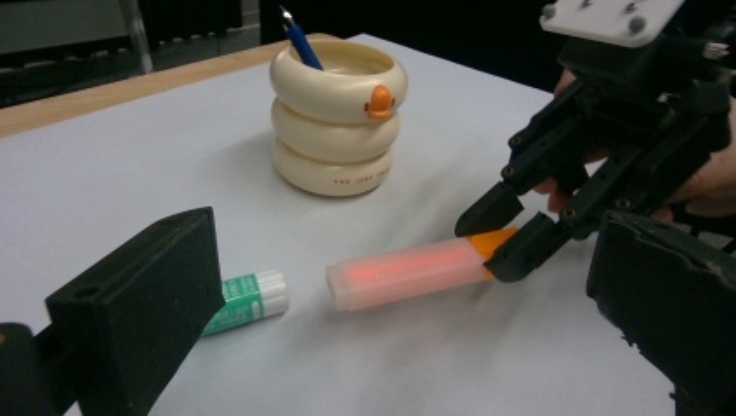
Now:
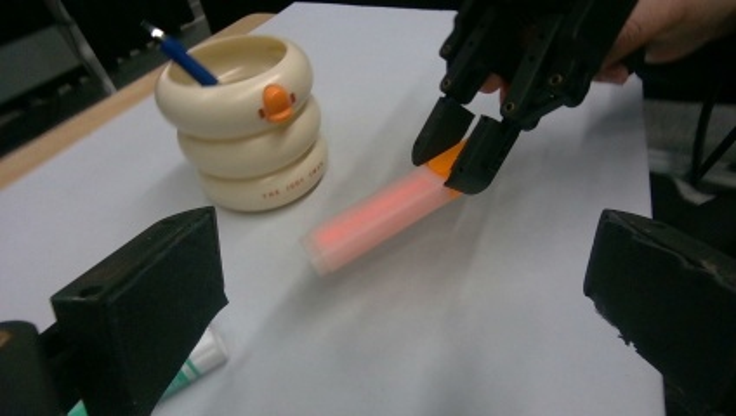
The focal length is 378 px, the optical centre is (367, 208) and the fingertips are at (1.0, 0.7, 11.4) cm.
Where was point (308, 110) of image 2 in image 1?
[393, 119]
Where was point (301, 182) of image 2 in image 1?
[369, 179]
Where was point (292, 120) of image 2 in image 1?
[383, 122]
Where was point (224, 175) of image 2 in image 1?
[300, 151]
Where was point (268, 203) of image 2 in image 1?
[333, 190]
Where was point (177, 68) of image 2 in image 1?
[294, 49]
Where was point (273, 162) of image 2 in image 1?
[348, 153]
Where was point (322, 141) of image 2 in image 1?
[390, 153]
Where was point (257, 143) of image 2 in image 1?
[341, 132]
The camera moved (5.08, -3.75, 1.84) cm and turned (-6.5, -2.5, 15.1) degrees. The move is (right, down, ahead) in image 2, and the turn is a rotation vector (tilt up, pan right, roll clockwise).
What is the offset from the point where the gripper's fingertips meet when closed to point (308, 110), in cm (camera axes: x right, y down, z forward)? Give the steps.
In image 1: (393, 119)
Lens distortion: small
Corrected for the turn = (393, 119) rotated by (6.5, 2.5, -15.1) degrees = (380, 66)
Shift in x = 380 - 308 = 72 px
Pixels from centre = 380 - 367 = 13 px
Depth = (focal length * move right - pixels from centre * move ahead) / shift = (378 * 5.08 - 13 * 1.84) / 72 = (1920.24 - 23.92) / 72 = 1896.32 / 72 = 26.3 cm
Right of the camera = (x - centre x) * depth / focal length = (308 - 367) * 26.3 / 378 = -4.1 cm
Down from the camera = (y - centre y) * depth / focal length = (110 - 208) * 26.3 / 378 = -6.8 cm
Offset = (right, down, depth) - fingertips = (-4.1, -6.8, 26.3) - (1.0, 0.7, 11.4) = (-5.1, -7.5, 14.9) cm
Would closing now pinch that exact spot? no
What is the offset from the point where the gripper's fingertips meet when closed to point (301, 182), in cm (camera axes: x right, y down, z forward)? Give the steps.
In image 1: (369, 179)
Lens distortion: small
Corrected for the turn = (369, 179) rotated by (6.5, 2.5, -15.1) degrees = (372, 134)
Shift in x = 372 - 301 = 71 px
Pixels from centre = 372 - 367 = 5 px
Depth = (focal length * move right - pixels from centre * move ahead) / shift = (378 * 5.08 - 5 * 1.84) / 71 = (1920.24 - 9.2) / 71 = 1911.04 / 71 = 26.9 cm
Right of the camera = (x - centre x) * depth / focal length = (301 - 367) * 26.9 / 378 = -4.7 cm
Down from the camera = (y - centre y) * depth / focal length = (182 - 208) * 26.9 / 378 = -1.9 cm
Offset = (right, down, depth) - fingertips = (-4.7, -1.9, 26.9) - (1.0, 0.7, 11.4) = (-5.7, -2.6, 15.5) cm
Would closing now pinch that exact spot? no
